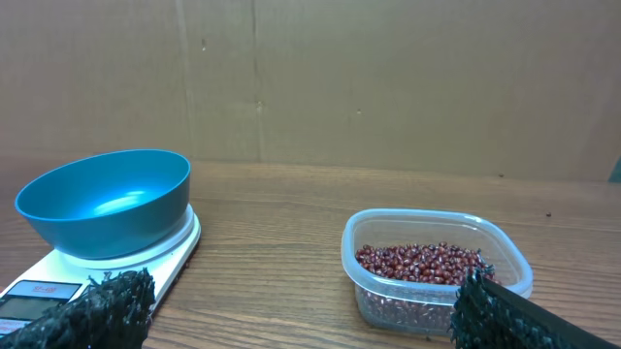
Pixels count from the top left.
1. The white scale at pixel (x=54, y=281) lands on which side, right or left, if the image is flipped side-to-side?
right
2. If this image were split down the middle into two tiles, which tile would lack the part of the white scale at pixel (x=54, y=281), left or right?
right
